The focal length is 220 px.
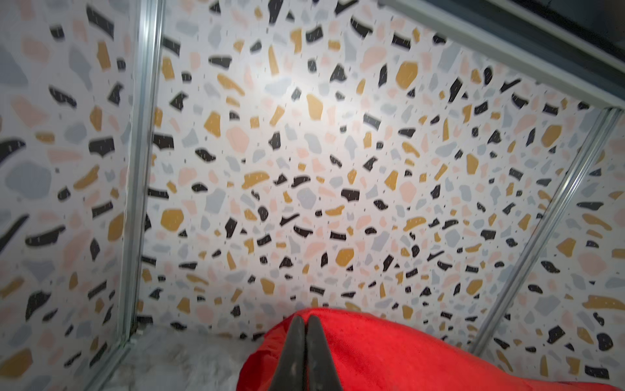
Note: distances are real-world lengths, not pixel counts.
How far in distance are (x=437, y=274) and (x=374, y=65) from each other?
0.643m

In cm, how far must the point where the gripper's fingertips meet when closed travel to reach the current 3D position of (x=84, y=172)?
51.1

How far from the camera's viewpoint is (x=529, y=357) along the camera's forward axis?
0.705 m

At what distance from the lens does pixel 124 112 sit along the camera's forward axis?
17.58 inches

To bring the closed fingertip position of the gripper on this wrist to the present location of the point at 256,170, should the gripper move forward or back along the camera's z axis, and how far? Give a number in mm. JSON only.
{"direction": "forward", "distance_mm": 482}

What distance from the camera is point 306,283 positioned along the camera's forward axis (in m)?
0.692

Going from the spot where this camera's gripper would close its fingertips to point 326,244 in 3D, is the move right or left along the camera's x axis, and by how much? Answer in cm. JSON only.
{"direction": "right", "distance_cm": 5.4}

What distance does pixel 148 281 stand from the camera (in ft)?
2.031

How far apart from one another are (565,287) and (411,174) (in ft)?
1.898

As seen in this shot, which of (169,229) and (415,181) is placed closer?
(169,229)

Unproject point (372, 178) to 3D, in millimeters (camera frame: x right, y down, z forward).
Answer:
(182, -69, 627)

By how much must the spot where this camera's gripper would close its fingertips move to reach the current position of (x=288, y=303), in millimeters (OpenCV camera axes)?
(-63, 245, 609)

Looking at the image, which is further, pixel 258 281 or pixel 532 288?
pixel 532 288

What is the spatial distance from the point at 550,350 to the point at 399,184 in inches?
26.06

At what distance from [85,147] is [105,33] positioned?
183mm

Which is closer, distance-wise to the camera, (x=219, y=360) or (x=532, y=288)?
(x=219, y=360)

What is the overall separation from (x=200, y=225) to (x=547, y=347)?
1.093 meters

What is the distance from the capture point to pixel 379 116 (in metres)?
0.584

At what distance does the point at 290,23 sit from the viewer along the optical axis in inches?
19.54

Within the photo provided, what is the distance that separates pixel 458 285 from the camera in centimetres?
76.4

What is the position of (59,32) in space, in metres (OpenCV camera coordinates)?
(-0.347, -0.224, 0.306)

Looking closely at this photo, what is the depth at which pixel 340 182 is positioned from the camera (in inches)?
24.31

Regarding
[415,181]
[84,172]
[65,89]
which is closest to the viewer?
[65,89]

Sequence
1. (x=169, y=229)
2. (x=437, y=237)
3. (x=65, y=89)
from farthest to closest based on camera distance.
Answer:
(x=437, y=237) > (x=169, y=229) > (x=65, y=89)

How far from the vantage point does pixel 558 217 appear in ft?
2.323

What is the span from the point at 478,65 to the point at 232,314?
38.02 inches

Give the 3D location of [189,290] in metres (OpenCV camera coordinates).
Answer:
(-0.350, 0.237, 0.644)
